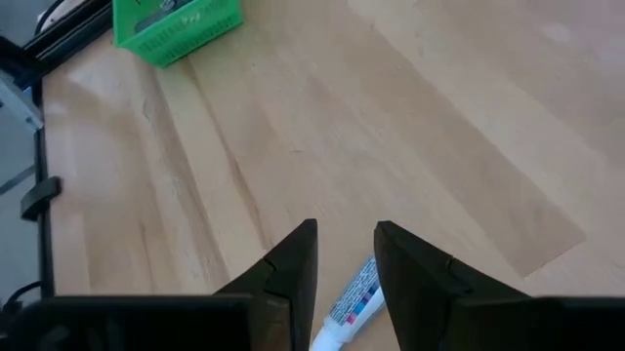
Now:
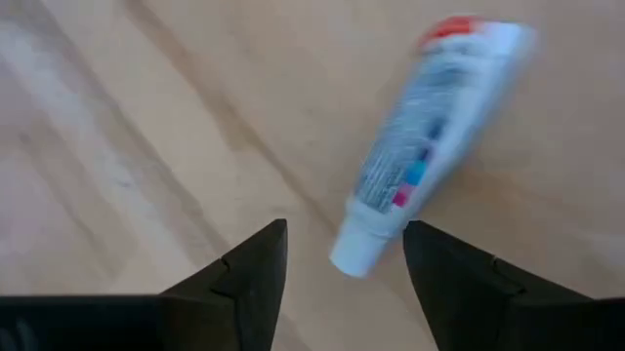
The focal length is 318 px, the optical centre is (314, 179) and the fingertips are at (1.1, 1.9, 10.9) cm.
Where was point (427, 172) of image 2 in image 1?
[363, 309]
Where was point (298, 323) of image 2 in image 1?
out of view
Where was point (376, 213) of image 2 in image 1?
[337, 324]
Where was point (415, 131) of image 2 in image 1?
[362, 287]
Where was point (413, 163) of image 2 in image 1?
[358, 303]
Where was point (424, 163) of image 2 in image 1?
[362, 304]
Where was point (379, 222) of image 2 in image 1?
[338, 331]
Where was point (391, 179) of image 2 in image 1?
[346, 309]
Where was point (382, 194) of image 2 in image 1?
[341, 316]
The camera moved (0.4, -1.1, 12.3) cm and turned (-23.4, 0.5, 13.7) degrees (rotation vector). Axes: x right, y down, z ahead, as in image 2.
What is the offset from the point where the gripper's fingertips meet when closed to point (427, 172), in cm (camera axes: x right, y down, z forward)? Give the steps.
Same point in image 1: (363, 309)
Lens distortion: small
Corrected for the turn = (363, 309) rotated by (23.4, -0.5, -13.7) degrees = (369, 160)
Disparity in x = 369 - 427 = -58 px
Pixels from centre = 369 - 314 = 55 px
Depth = (focal length · move right - pixels from centre · move ahead) / disparity = (318 · 0.4 - 55 · 12.3) / (-58) = (127.2 - 676.5) / (-58) = -549.3 / (-58) = 9.5 cm
Right of the camera = (x - centre x) · depth / focal length = (427 - 314) · 9.5 / 318 = 3.4 cm
Down from the camera = (y - centre y) · depth / focal length = (172 - 179) · 9.5 / 318 = -0.2 cm
From the fingertips = (right, down, depth) - fingertips = (3.4, -0.2, 9.5) - (1.1, 1.9, 10.9) = (2.3, -2.1, -1.4) cm
Is that point where the fingertips would close? no
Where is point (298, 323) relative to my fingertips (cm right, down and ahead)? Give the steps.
Same point in image 1: out of view, so can't triangulate
Depth ≈ 14.3 cm
Right of the camera = (x - centre x) · depth / focal length = (298 - 314) · 14.3 / 318 = -0.7 cm
Down from the camera = (y - centre y) · depth / focal length = (323 - 179) · 14.3 / 318 = 6.5 cm
From the fingertips = (right, down, depth) - fingertips = (-0.7, 6.5, 14.3) - (1.1, 1.9, 10.9) = (-1.8, 4.6, 3.4) cm
Is that point where the fingertips would close? no
